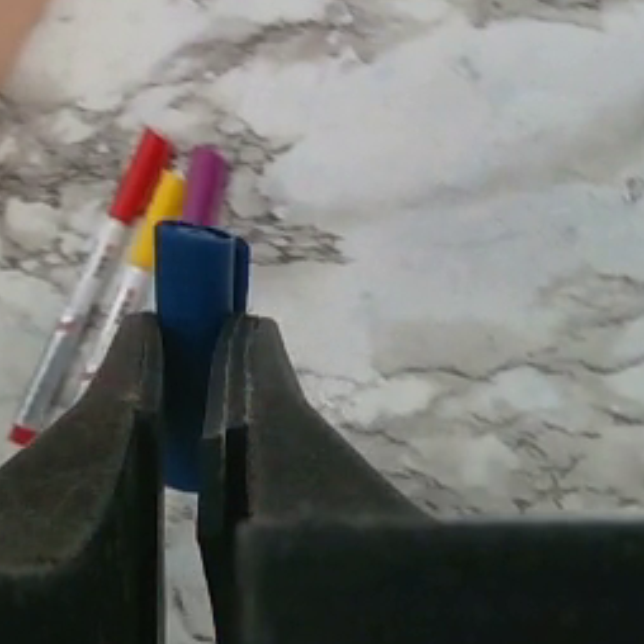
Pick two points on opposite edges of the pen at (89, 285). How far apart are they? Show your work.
Real size ~ 14.0 cm
Endpoints: (17, 443), (160, 135)
Size in pixels = sqrt((160 - 17)**2 + (443 - 135)**2) = 340 px
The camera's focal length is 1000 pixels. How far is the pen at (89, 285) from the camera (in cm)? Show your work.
Depth = focal length * real size / size in pixels = 1000 * 14.0 / 340 = 41.2 cm
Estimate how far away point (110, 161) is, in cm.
44.6
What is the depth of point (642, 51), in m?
0.333
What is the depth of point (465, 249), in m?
0.342
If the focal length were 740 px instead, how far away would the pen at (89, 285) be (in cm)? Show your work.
Depth = focal length * real size / size in pixels = 740 * 14.0 / 340 = 30.5 cm
